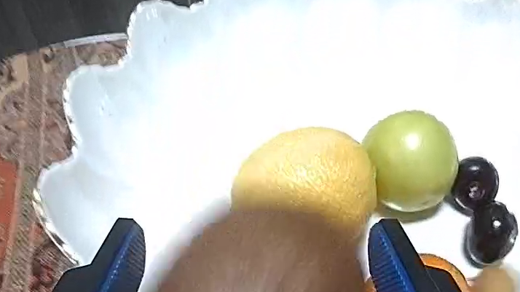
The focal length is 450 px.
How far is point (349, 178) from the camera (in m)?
0.171
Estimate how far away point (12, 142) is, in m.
0.259
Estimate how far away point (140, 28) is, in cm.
23.1
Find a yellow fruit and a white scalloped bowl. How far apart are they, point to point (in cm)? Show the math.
Yellow fruit: at (312, 167), depth ≈ 17.0 cm
White scalloped bowl: at (336, 46), depth ≈ 27.7 cm
Offset across the image ≈ 6.9 cm
Depth offset = 27.7 − 17.0 = 10.7 cm
Straight-line distance = √(offset across the image² + depth offset²) = √(6.9² + 10.7²) = 12.7 cm
